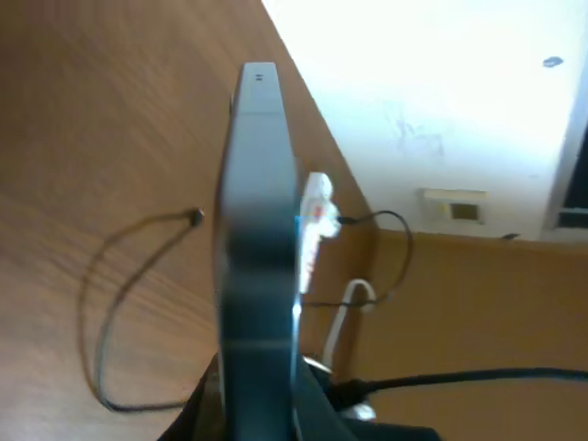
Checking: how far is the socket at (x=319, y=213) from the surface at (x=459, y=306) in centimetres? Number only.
50.5

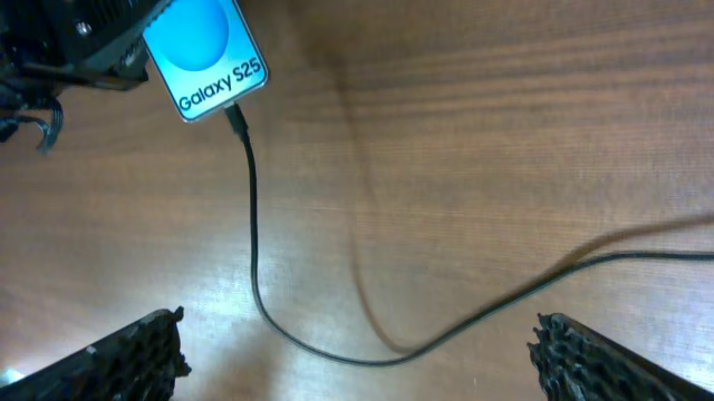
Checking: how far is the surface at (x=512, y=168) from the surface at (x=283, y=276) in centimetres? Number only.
20.4

